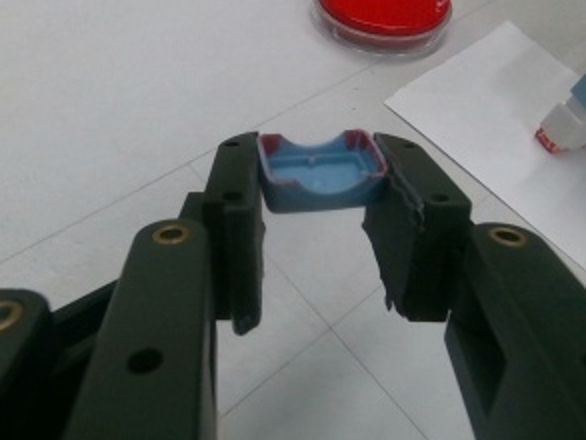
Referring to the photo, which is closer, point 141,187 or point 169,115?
point 141,187

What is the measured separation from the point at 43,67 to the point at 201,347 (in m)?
0.219

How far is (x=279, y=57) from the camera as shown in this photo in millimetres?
231

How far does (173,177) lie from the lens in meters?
0.184

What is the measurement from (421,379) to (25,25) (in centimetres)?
26.3

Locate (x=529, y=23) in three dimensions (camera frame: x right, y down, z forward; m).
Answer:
(0.145, -0.121, 0.265)

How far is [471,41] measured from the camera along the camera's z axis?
0.823ft

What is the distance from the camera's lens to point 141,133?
19.6 cm

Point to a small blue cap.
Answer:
(323, 171)

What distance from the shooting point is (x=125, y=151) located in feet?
0.621

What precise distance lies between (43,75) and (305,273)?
0.165m

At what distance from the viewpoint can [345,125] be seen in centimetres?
20.7

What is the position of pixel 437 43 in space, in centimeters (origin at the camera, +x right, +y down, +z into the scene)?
(8.2, -10.1, 24.7)

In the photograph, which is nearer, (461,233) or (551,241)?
(461,233)

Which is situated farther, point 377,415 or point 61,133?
point 61,133

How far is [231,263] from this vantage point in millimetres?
80

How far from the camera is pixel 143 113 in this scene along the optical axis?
7.97 inches

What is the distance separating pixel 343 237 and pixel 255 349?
56mm
